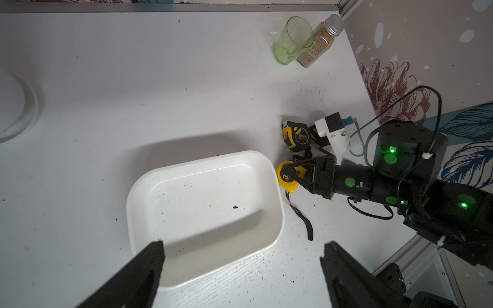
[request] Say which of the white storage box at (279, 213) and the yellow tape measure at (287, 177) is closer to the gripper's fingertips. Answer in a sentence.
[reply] The jaws are nearer to one of the white storage box at (279, 213) and the yellow tape measure at (287, 177), namely the white storage box.
